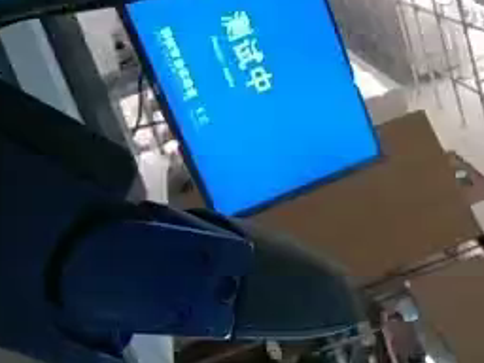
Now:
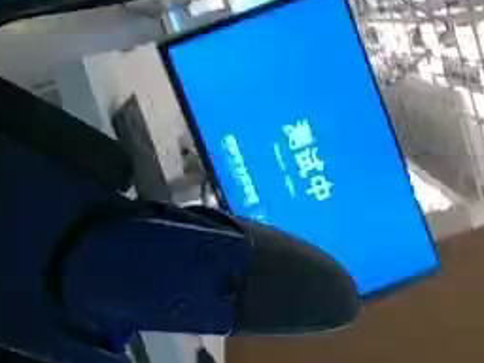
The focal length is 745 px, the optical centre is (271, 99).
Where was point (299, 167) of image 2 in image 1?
[238, 59]
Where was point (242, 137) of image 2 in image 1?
[179, 30]
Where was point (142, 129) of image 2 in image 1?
[73, 25]
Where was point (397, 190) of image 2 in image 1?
[339, 81]
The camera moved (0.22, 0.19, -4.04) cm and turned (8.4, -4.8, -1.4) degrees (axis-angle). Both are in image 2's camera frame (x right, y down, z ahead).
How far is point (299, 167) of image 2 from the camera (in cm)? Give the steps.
Same point in image 1: (238, 59)
Lens distortion: small
Corrected for the turn = (238, 59) rotated by (-8.4, 4.8, 1.4) degrees = (300, 168)
Shift in x = 300 − 299 = 1 px, too small to triangulate
Depth ≈ 139.5 cm
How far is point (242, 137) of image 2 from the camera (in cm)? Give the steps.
Same point in image 1: (179, 30)
Lens distortion: small
Corrected for the turn = (179, 30) rotated by (-8.4, 4.8, 1.4) degrees = (243, 138)
Shift in x = 243 − 242 = 1 px, too small to triangulate
Depth ≈ 137.6 cm
